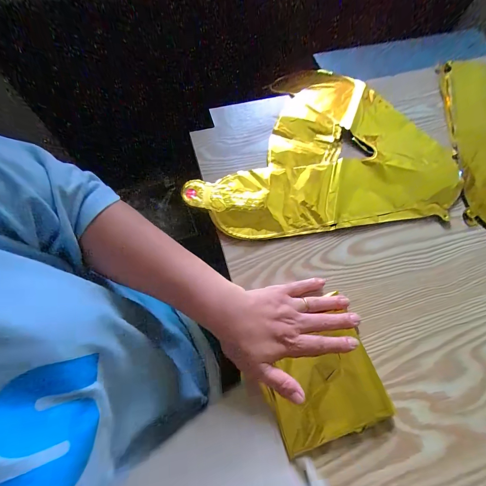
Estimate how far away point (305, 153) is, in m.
0.390
